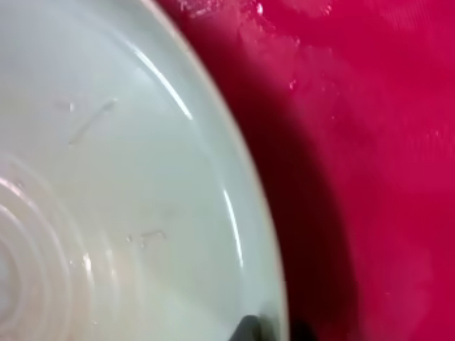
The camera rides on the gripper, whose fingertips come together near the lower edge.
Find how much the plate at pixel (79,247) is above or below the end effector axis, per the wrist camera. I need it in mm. 9mm up
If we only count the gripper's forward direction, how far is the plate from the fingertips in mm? around 22mm
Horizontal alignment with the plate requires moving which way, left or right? left
